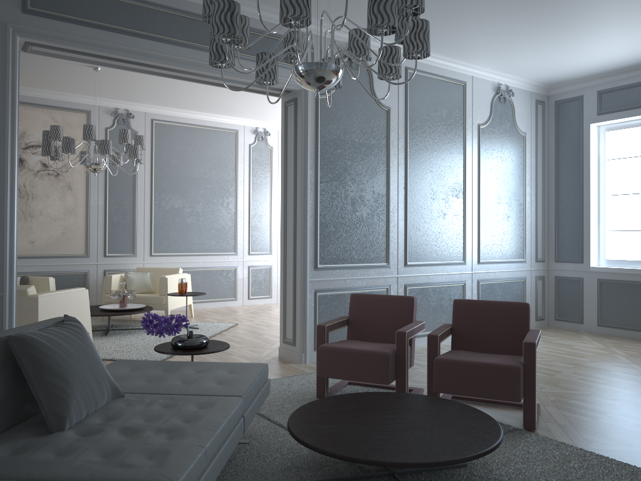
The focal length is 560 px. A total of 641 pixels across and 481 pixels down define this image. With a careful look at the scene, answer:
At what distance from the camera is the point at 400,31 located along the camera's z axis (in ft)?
8.33

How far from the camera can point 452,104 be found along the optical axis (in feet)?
18.0

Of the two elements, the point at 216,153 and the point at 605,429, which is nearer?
the point at 605,429

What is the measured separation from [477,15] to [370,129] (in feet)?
4.06

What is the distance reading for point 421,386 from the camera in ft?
12.3

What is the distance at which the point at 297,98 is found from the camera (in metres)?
4.51

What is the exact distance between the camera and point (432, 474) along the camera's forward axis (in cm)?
234

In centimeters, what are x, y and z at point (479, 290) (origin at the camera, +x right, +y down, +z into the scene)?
(163, 61, 568)

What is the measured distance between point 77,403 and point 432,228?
13.0 ft

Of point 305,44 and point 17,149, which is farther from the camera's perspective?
point 17,149

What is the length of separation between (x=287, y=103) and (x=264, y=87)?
31 cm

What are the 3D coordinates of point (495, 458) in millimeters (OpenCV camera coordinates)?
(791, 1028, 2511)

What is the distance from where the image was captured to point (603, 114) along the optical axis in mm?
5899

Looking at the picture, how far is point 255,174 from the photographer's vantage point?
8322 millimetres

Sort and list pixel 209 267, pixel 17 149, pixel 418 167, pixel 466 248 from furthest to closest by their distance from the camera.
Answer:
pixel 209 267, pixel 466 248, pixel 418 167, pixel 17 149

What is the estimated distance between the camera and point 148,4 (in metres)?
3.72

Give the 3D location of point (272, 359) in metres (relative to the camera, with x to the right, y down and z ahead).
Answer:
(-0.40, 1.06, 4.58)

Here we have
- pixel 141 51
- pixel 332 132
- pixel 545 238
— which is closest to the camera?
pixel 141 51

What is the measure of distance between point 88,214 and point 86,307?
95.3 inches

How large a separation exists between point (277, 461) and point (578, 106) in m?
5.33

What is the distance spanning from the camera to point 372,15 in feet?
6.79

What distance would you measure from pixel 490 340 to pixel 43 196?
5.58m

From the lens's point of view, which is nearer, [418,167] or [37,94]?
[418,167]
